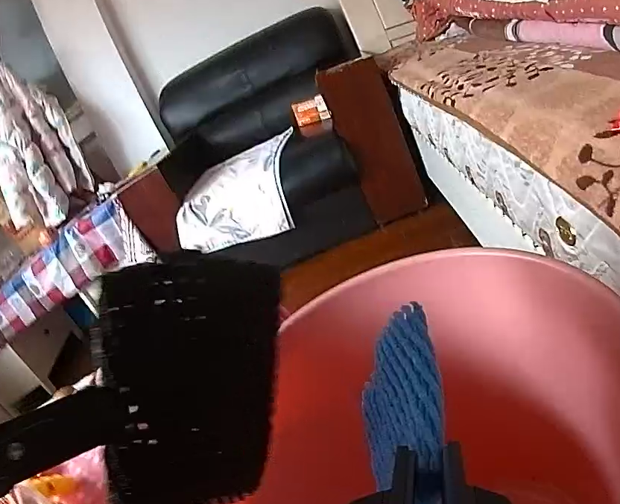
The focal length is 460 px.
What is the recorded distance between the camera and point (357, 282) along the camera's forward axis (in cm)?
28.2

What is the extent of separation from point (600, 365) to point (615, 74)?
45.9 centimetres

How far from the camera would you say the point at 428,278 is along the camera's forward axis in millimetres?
271

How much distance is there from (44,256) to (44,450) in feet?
5.596

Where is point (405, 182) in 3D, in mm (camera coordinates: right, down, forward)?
(292, -222, 1416)

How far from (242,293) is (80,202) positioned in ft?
6.345

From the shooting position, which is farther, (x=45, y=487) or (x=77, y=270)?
(x=77, y=270)

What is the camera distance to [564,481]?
0.279m

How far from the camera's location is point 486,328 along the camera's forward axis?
268 mm

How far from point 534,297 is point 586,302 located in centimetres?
3.7

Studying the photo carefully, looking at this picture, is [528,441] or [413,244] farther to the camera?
[413,244]

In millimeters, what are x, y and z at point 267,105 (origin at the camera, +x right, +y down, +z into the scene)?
(-186, -567, 1724)

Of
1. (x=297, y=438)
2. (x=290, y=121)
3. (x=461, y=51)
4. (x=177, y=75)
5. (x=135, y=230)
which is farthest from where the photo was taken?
(x=177, y=75)

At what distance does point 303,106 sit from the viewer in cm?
163.4

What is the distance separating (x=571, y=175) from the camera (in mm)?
370

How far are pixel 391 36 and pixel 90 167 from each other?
1.452 m

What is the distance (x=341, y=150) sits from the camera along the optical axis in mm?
1363

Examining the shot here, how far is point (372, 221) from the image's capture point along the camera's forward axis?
147.2 centimetres

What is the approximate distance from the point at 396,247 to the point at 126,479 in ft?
4.148

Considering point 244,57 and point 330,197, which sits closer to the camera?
point 330,197

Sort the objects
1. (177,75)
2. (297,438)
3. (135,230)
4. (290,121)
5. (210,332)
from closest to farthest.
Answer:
(210,332) < (297,438) < (135,230) < (290,121) < (177,75)

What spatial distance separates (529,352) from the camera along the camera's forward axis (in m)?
0.251

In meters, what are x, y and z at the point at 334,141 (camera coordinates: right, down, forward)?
(0.064, -0.336, 1.374)
